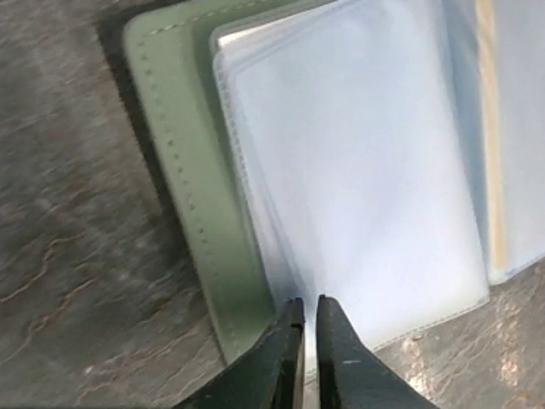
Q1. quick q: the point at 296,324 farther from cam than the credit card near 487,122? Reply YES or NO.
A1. NO

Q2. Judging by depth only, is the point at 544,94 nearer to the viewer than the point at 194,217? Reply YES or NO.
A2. NO

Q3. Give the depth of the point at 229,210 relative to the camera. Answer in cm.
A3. 13.4 cm

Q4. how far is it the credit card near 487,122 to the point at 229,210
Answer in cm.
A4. 7.4 cm

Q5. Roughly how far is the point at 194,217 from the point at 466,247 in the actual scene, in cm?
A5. 8.1 cm

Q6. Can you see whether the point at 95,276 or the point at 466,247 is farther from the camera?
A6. The point at 466,247

